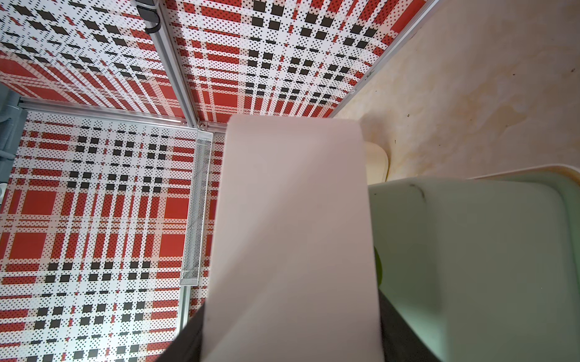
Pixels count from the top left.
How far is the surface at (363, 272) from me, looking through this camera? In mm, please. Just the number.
73
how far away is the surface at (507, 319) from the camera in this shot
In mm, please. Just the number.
103
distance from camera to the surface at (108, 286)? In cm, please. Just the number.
62.9
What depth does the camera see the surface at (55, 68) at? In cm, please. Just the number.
50.7
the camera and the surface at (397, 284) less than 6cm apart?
No
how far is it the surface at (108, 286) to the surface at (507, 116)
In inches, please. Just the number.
37.5
